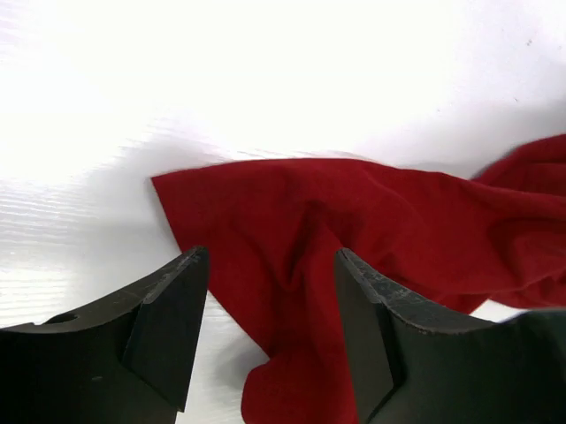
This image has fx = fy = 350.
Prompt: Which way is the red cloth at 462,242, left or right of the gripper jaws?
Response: right

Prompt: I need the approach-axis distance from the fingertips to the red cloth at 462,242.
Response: 65 mm

